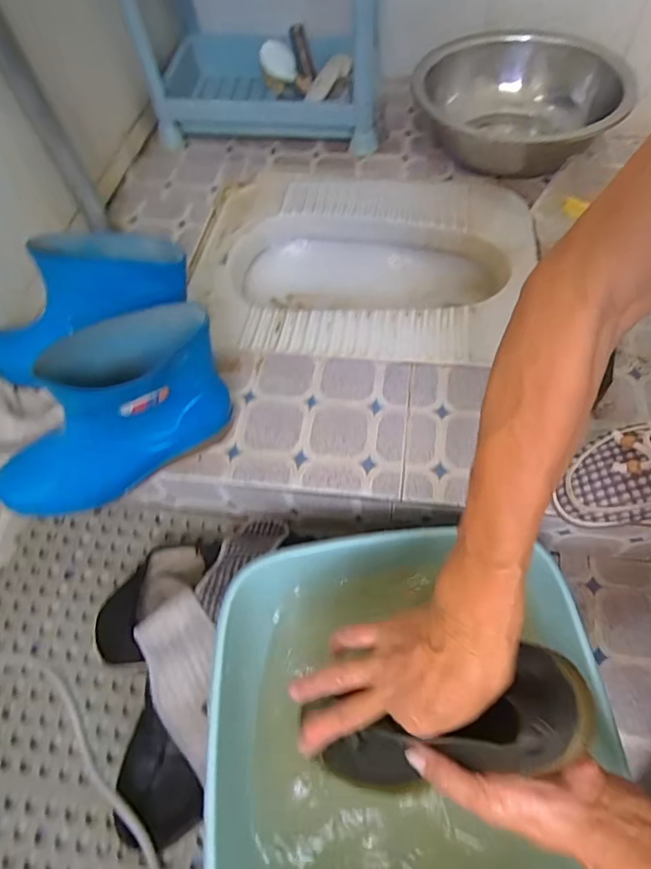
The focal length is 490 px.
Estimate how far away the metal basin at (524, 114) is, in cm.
79.1
